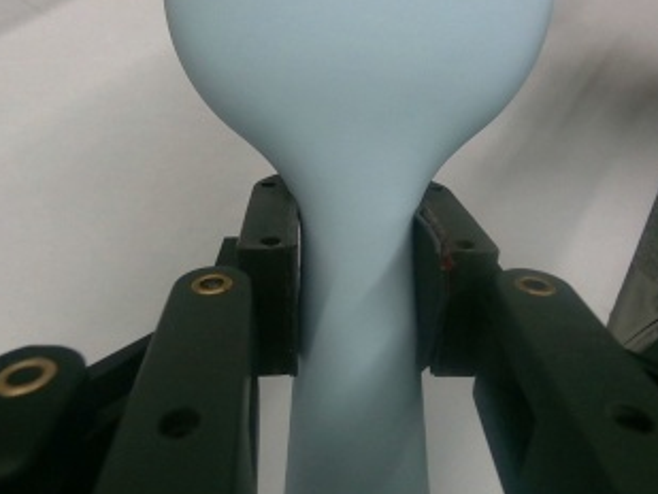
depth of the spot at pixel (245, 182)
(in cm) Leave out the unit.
18.1
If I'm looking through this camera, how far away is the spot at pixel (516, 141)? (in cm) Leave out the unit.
21.6
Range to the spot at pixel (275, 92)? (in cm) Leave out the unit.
7.2
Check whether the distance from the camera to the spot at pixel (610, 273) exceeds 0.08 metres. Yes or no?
Yes.
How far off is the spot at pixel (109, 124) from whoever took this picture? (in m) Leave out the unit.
0.183
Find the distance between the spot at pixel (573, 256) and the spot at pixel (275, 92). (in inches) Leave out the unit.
6.4
